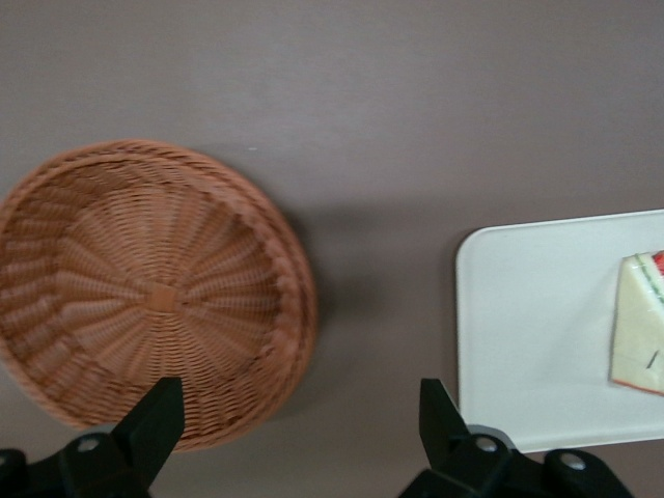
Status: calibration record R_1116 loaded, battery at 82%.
Q1. distance camera point [339, 59]
No need to be exact.
A1. 36 centimeters

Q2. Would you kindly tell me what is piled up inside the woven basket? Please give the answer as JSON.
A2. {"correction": "Nothing is piled up inside the woven basket; it is empty."}

Q3. Camera-to-tray at [529, 332] range? No need to be exact.
A3. 42 centimeters

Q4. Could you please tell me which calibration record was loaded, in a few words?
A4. Record R_1116

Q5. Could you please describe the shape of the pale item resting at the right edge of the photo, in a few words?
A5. Wedge-like, roughly triangular

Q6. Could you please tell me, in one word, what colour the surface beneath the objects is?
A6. Grey

